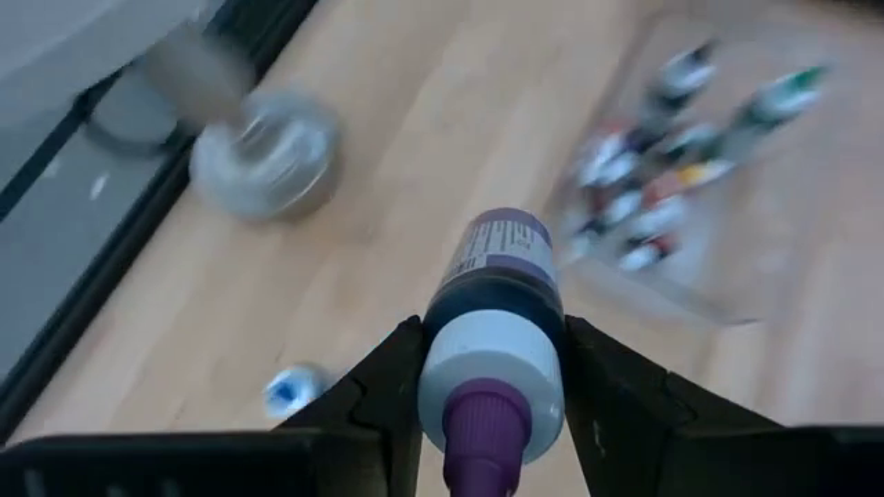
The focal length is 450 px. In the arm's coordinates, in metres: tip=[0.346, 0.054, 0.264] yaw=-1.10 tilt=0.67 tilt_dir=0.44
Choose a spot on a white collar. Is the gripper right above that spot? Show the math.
White collar: pixel (491, 362)
Where the gripper would land: (487, 331)
Offset right in the picture ≈ -0.003 m
Offset up in the picture ≈ -0.010 m
Picture right, in the arm's axes = (cos(yaw), sin(yaw)) = (cos(-1.10), sin(-1.10)) = (0.454, -0.891)
Picture up, in the arm's axes = (-sin(yaw), cos(yaw)) = (0.891, 0.454)
Move = offset right × picture right + offset up × picture up = -0.003 × (0.454, -0.891) + (-0.010) × (0.891, 0.454) = (-0.010, -0.002) m
Goal = tip + move = (0.346, 0.054) + (-0.010, -0.002) = (0.336, 0.052) m
Length of the move = √((-0.010)² + (-0.002)²) = 0.010 m
Lined up (within 0.02 m)? 0.010 < 0.02, so yes
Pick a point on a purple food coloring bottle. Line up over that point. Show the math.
Purple food coloring bottle: pixel (500, 269)
Where the gripper would land: (487, 331)
Offset right in the picture ≈ 0.002 m
Offset up in the picture ≈ 0.013 m
Picture right, in the arm's axes = (cos(yaw), sin(yaw)) = (cos(-1.10), sin(-1.10)) = (0.454, -0.891)
Picture up, in the arm's axes = (-sin(yaw), cos(yaw)) = (0.891, 0.454)
Move = offset right × picture right + offset up × picture up = 0.002 × (0.454, -0.891) + 0.013 × (0.891, 0.454) = (0.012, 0.004) m
Goal = tip + move = (0.346, 0.054) + (0.012, 0.004) = (0.358, 0.058) m
Length of the move = √(0.012² + 0.004²) = 0.013 m
Lined up to begin with (within 0.02 m)? 0.013 < 0.02, so yes
